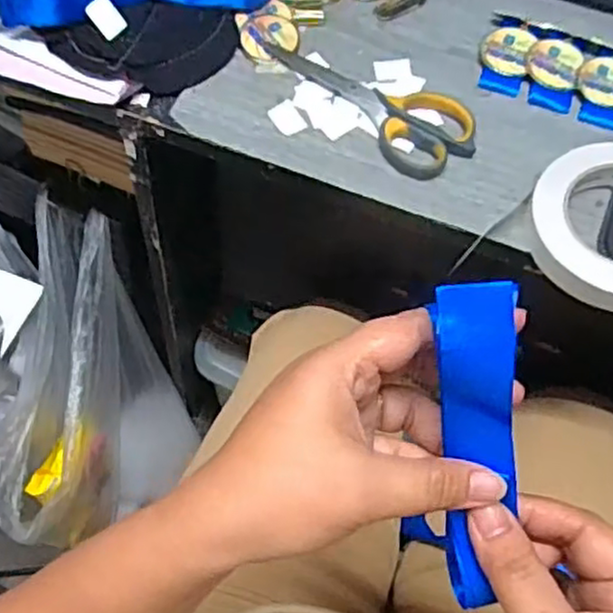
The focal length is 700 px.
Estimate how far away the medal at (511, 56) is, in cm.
50.7
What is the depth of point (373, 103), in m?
0.48
